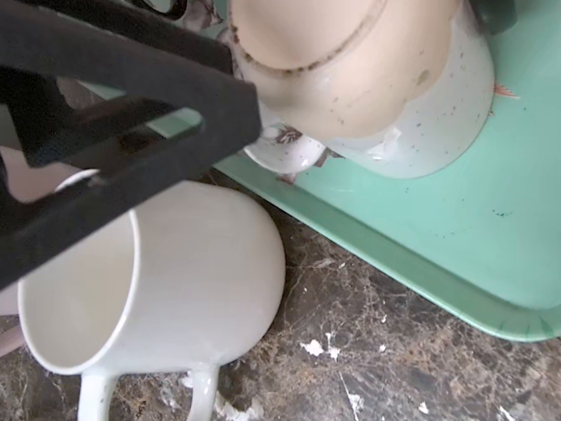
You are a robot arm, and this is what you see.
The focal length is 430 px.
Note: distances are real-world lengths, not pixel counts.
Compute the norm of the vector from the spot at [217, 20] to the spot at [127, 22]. 169 millimetres
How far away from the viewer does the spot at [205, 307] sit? 213 millimetres
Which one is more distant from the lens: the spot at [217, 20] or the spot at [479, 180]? the spot at [217, 20]
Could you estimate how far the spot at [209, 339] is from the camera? 224 millimetres
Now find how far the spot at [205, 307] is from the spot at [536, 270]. 149 millimetres
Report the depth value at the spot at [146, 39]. 173 millimetres
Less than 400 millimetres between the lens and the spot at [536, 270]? yes
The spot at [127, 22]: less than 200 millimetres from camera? yes
